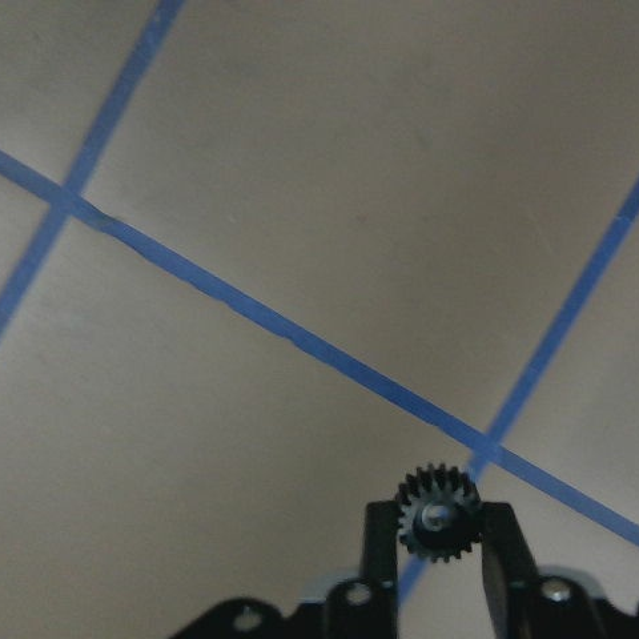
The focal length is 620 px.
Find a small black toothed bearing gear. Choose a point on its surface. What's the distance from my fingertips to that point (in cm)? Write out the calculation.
Where the fingertips would meet: at (438, 542), depth ≈ 16.0 cm
Small black toothed bearing gear: at (438, 499), depth ≈ 15.0 cm
Forward = object depth - fingertip depth = 15.0 - 16.0 = -1.0 cm
Right of the fingertips ≈ -0.1 cm
Down from the fingertips ≈ -1.4 cm
Distance = √(forward² + right² + down²) = √((-1.0)² + (-0.1)² + (-1.4)²) = 1.7 cm
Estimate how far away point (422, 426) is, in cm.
32.1
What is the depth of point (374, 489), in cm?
32.3
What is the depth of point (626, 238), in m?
0.318
